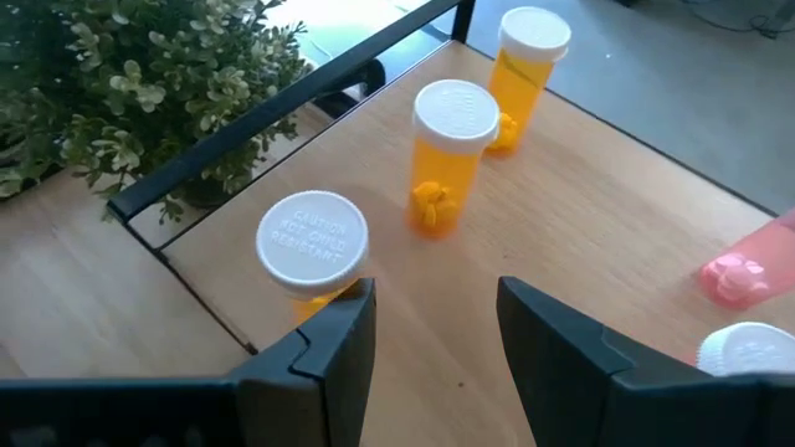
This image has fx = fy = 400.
Q1. you need to point at the black frame rail seen at [343, 68] - up or down in your camera picture? Return JSON.
A1. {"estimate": "up"}

Q2. The black frame rail seen at [343, 68] — how far ahead of the fingertips along the approach axis in centimetres? Return JSON.
A2. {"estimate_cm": 9.0}

Q3. What is the Euclidean distance from the gripper fingertips to the white cap seen at [313, 225] in centimetres? Return JSON.
A3. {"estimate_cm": 3.9}

Q4. Need the left-right offset of the black frame rail seen at [343, 68] wrt the fingertips. (Unit: centimetres) Return JSON. Use signs: + is left.
A4. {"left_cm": 3.8}

Q5. how far forward along the approach axis is the white-capped pink bottle seen at [749, 275] relative to the finger tips
(Unit: centimetres) Return JSON.
A5. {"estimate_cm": 4.0}

Q6. gripper has to go left to reach the white-capped pink bottle seen at [749, 275]? Return JSON.
A6. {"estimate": false}

